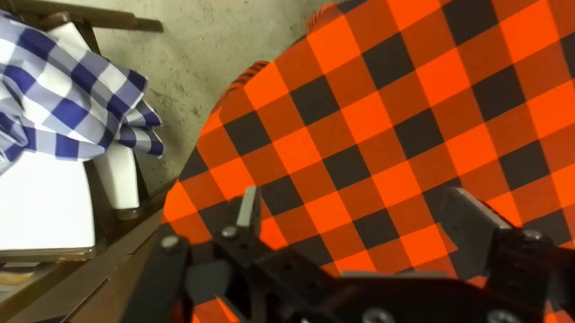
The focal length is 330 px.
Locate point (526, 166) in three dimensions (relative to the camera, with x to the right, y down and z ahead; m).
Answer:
(0.236, 0.004, 0.328)

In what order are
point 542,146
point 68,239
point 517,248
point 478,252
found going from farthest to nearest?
point 68,239
point 542,146
point 478,252
point 517,248

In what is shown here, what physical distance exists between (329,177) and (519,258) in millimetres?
265

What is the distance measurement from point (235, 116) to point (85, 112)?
0.442m

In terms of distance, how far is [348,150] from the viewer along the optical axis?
0.348 meters

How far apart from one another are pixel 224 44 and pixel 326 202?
2.929 feet

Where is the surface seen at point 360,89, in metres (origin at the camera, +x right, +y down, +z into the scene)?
(0.072, -0.073, 0.327)

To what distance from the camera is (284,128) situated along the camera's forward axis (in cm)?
35.0

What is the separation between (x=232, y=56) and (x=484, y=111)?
0.927m

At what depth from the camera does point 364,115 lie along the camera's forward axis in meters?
0.335

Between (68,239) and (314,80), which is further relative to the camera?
(68,239)

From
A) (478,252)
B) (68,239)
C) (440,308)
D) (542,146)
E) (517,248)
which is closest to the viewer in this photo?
(440,308)

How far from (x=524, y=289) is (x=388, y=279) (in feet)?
0.109

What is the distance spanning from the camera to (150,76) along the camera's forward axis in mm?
1167

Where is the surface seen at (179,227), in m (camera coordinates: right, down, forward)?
(-0.134, 0.080, 0.405)

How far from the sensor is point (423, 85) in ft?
1.046

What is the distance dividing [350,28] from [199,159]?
0.213m

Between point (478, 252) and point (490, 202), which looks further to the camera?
point (490, 202)

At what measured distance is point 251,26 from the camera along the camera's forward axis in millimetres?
1071

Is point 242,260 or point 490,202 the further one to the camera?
point 490,202

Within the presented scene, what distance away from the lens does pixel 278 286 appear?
87mm

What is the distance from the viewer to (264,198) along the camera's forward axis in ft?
1.238

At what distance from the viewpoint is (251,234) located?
0.116 m
